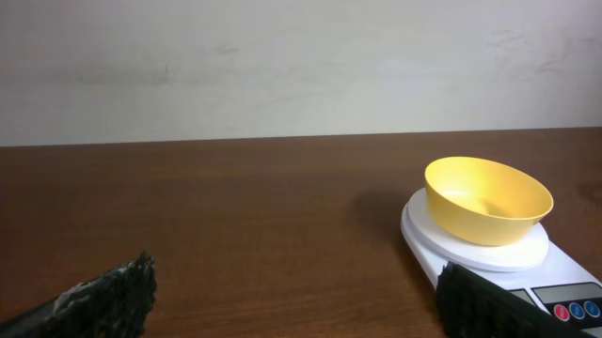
Q1. Does the round white platform at (x=519, y=256) come before or after the image centre in a right-to-left scan?
A1. before

Q2. If the photo were flipped upside down, which of the yellow cup at (x=490, y=201) or the round white platform at (x=519, y=256) would end up nearer the top edge?
A2. the round white platform

Q3. Cropping in from just one edge, from which edge, bottom or top, would the round white platform at (x=519, y=256) survive longer than the yellow cup at (x=490, y=201)?
A3. top

